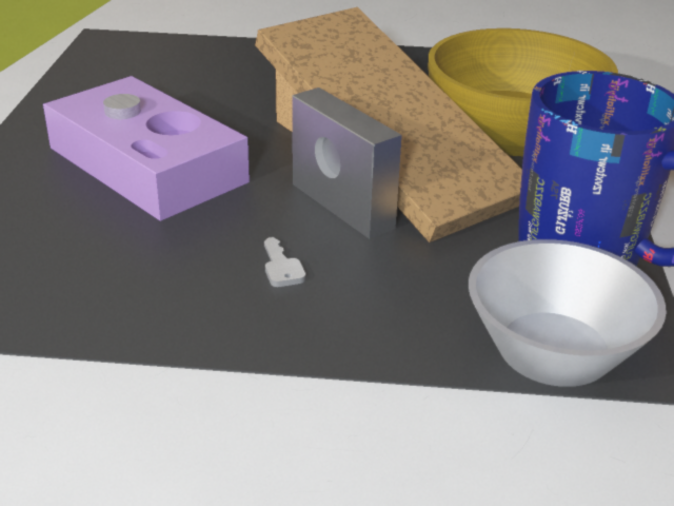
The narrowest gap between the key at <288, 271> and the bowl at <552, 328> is 3.7 inches.
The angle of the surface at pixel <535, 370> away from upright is 29°.
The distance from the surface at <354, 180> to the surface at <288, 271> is 2.7 inches.
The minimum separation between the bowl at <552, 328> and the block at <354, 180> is 3.3 inches.
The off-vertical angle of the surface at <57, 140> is 0°.
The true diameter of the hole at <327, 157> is 1.0 inches.
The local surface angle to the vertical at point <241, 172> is 0°.
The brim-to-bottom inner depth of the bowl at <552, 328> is 1.2 inches.
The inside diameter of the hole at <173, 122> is 1.3 inches.
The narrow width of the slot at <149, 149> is 0.6 inches.
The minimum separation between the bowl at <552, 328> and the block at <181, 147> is 7.1 inches.
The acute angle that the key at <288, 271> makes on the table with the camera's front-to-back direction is 18°.
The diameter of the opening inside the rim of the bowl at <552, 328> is 3.3 inches.
